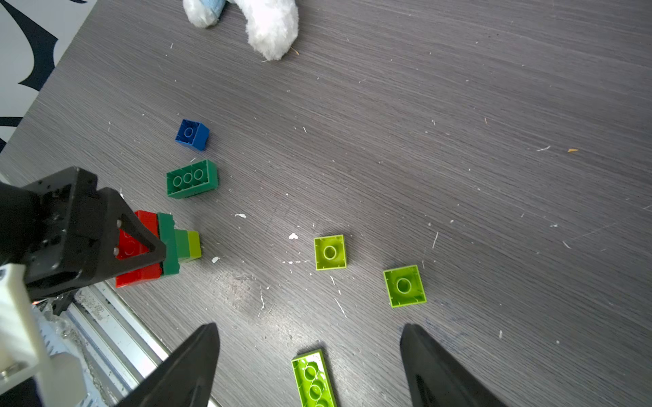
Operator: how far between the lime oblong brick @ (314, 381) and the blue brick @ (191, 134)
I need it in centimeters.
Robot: 31.4 cm.
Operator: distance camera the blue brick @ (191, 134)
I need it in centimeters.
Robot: 31.0 cm.
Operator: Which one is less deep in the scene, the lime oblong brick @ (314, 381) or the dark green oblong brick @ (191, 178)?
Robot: The lime oblong brick.
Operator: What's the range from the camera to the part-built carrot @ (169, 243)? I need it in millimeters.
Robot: 244 mm.
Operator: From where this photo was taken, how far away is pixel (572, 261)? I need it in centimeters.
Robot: 20.7 cm.
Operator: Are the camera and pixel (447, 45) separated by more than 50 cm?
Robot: No.
